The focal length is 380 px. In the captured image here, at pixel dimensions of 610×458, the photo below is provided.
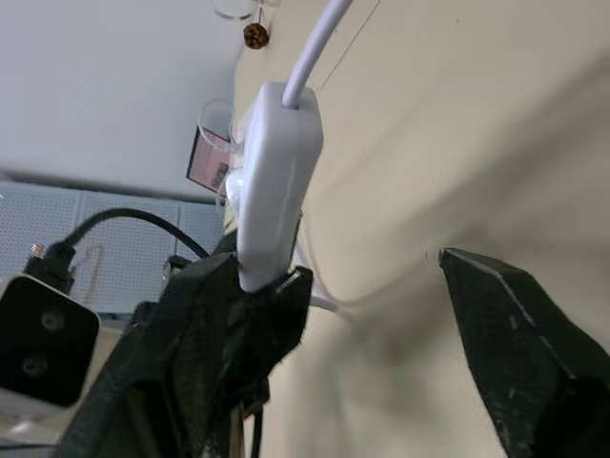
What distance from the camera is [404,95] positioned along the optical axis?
0.652 ft

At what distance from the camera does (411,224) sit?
17.8 cm

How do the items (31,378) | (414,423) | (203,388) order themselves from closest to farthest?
(203,388) < (31,378) < (414,423)

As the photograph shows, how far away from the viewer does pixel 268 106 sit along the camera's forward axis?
0.261ft

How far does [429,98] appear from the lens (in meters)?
0.18

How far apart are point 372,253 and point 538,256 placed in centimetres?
9.8

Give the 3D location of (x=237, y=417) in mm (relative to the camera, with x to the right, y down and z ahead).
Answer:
(-23, 70, 139)

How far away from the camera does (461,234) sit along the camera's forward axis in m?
0.15

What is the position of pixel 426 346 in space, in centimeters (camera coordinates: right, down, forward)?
(5.3, 5.0, 15.8)

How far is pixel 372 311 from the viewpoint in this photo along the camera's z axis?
0.20m

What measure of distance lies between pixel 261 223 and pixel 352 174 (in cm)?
16.3

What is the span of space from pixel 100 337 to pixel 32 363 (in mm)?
26

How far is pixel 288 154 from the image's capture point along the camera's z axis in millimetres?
78

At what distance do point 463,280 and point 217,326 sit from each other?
0.06 metres

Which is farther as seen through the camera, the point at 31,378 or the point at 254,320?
the point at 31,378

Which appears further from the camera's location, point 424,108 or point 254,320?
point 424,108

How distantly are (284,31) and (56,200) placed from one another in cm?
88.6

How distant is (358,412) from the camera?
0.20 m

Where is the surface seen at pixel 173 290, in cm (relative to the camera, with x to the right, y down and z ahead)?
(-2.4, 1.2, 7.2)

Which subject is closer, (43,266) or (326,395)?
(43,266)

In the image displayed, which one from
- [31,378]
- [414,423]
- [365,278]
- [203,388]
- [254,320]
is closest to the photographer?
[203,388]

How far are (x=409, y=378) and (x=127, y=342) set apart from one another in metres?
0.14

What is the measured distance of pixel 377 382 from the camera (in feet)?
0.62
